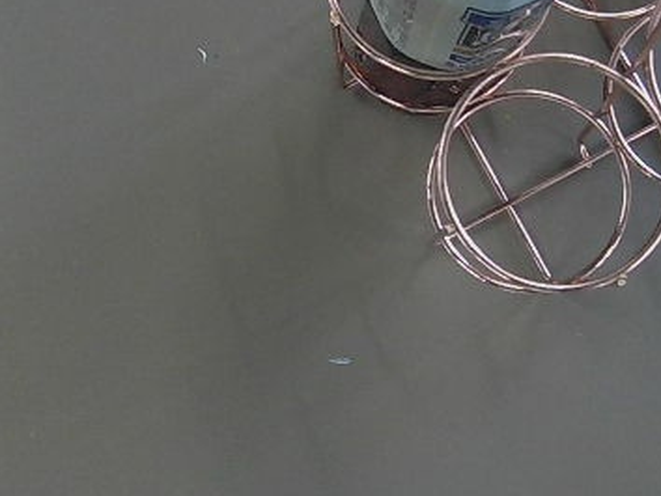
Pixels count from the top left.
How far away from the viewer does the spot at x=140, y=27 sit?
I'd say 428 mm.

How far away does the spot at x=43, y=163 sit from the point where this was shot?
Roughly 426 mm.

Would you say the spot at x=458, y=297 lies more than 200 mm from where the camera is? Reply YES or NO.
YES

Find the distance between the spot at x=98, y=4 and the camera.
About 430 mm from the camera.

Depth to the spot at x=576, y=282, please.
Looks like 379 mm.

